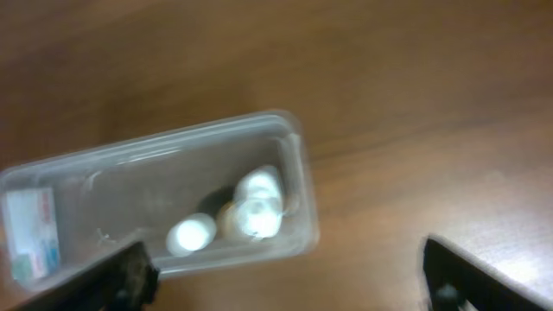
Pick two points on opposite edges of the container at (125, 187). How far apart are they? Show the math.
Real size ≈ 19.0 cm
Edges: (145, 138), (170, 276)
Apparent size = sqrt((170 - 145)^2 + (276 - 138)^2) = 140 px
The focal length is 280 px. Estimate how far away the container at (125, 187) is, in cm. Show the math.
Distance = focal length * real size / apparent size = 280 * 19.0 / 140 = 38.0 cm
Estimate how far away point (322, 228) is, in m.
0.350
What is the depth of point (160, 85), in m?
0.373
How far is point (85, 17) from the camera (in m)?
0.386
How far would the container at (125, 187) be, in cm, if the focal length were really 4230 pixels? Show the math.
Distance = focal length * real size / apparent size = 4230 * 19.0 / 140 = 574.1 cm
